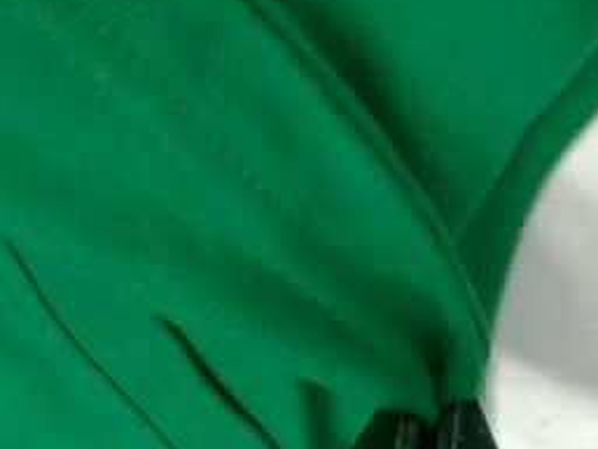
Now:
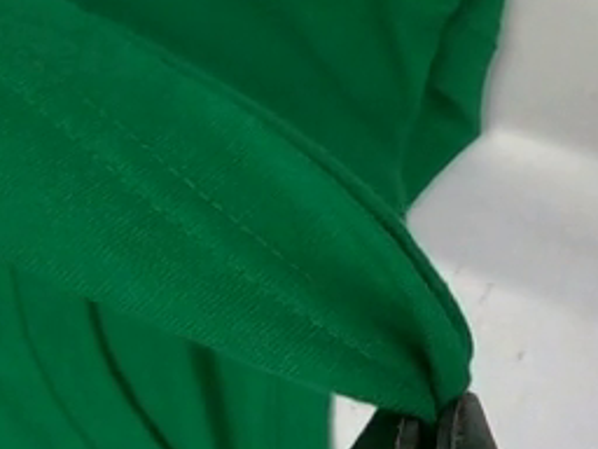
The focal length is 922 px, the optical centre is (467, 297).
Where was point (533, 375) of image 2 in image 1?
out of view
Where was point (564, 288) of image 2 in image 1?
out of view
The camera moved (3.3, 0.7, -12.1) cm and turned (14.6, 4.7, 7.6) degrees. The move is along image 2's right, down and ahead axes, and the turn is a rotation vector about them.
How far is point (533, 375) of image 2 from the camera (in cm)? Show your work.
In image 1: out of view, so can't triangulate
Depth ≈ 28.2 cm
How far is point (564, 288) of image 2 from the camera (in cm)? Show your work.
In image 1: out of view, so can't triangulate
Depth ≈ 27.4 cm
